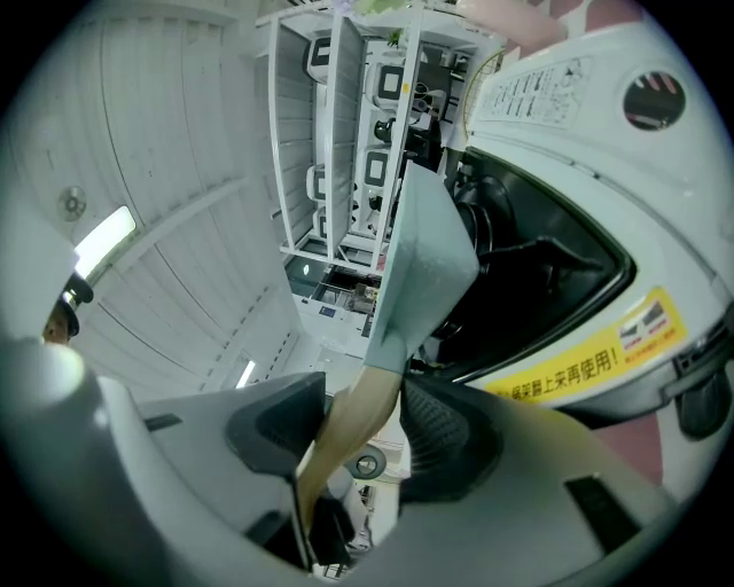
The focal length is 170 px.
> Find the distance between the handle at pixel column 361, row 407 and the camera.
0.08 m
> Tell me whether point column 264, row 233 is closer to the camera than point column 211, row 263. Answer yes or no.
No
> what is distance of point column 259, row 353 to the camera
3.10 m
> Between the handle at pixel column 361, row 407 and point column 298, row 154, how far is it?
1.78 m
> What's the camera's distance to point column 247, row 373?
2.19 m
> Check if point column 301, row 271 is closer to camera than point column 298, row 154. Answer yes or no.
No
